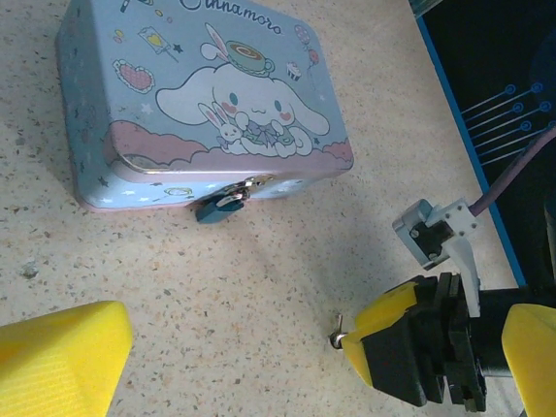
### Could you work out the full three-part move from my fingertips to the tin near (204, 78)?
left 2.5 inches, then up 1.2 inches, then forward 5.8 inches

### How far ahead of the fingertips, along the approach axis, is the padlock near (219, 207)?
5.7 inches

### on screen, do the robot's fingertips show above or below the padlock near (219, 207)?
below

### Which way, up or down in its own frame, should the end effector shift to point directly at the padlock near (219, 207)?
down

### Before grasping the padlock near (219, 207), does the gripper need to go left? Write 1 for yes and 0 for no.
1

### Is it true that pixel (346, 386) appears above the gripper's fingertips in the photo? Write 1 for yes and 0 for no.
0

